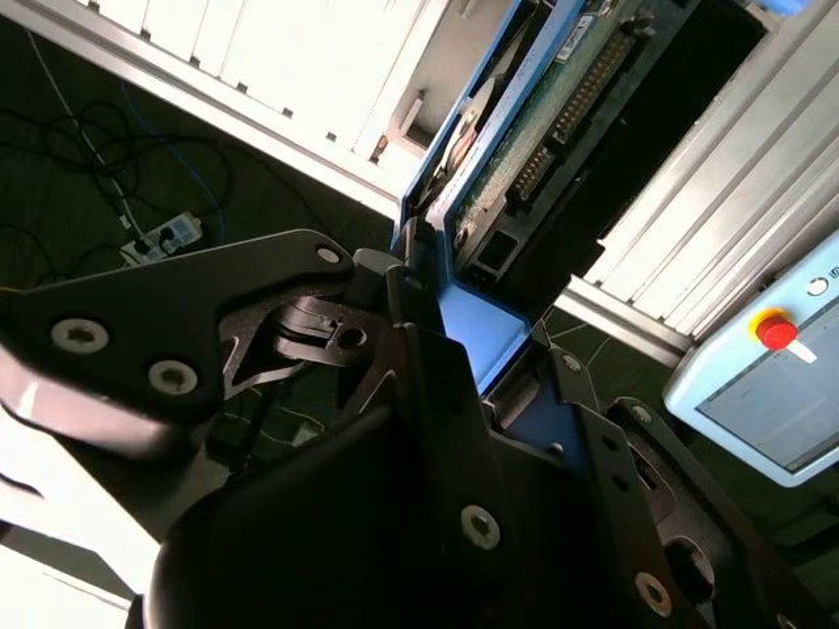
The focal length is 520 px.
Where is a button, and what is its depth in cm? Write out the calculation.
Pixel: (776, 330)
Edge pixels: (764, 320), (788, 344)
Apparent span = √((788 − 764)² + (344 − 320)²) = 34 px
Physical span ≈ 3.0 cm
Distance from the camera = focal length × physical span ÷ apparent span = 520 × 3.0 ÷ 34 = 45.9 cm
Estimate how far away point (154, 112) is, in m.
1.24
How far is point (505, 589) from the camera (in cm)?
6.6
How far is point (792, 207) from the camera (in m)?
0.45
